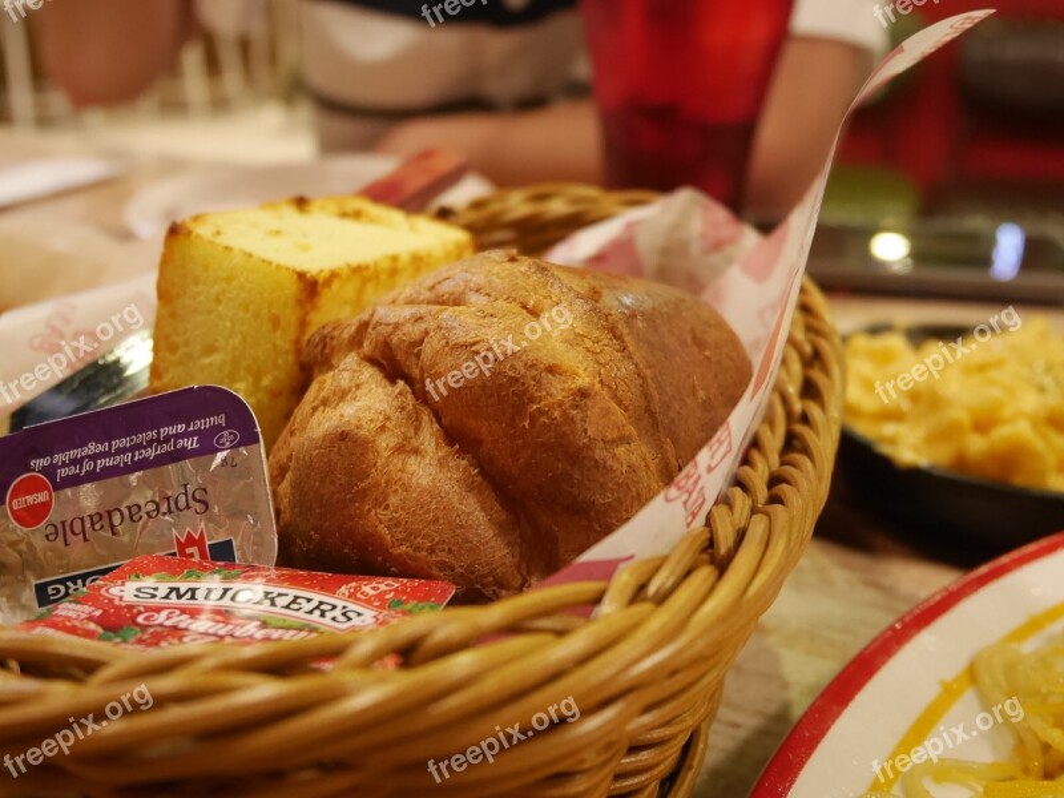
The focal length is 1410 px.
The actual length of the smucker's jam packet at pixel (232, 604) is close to 7.6 cm.
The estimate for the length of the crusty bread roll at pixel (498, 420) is 9.5 cm.
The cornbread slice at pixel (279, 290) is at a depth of 31.7 cm.
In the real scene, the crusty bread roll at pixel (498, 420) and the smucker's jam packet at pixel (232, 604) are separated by 6.0 cm, point to point.
